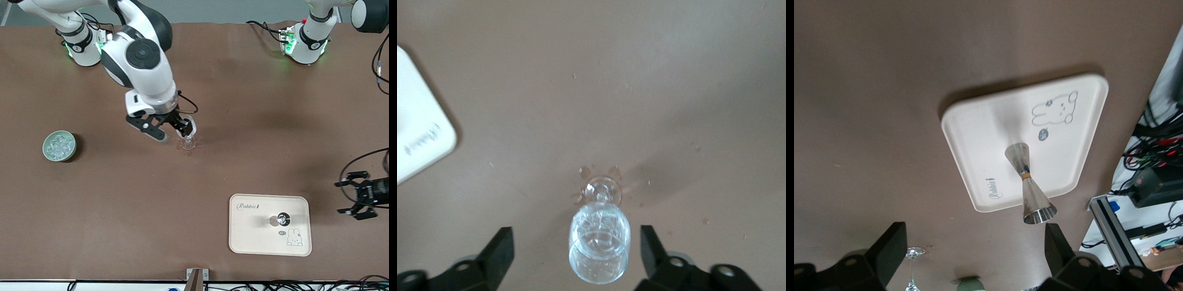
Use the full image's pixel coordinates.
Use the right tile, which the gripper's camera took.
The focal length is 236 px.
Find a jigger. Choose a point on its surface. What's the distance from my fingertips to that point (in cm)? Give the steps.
Where the fingertips would meet: pixel (975, 237), depth ~ 16.4 cm
Jigger: pixel (1028, 188), depth ~ 32.8 cm
Ahead = object depth - fingertip depth = 32.8 - 16.4 = 16.4 cm
Right of the fingertips ~ 6.3 cm
Down from the fingertips ~ -0.6 cm
Total distance = sqrt(ahead**2 + right**2 + down**2) = sqrt(16.4**2 + 6.3**2 + (-0.6)**2) = 17.6 cm
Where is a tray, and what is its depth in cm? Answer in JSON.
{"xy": [976, 133], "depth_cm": 33.3}
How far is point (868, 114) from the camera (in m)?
0.278
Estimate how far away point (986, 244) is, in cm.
72.5
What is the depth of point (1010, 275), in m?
1.157
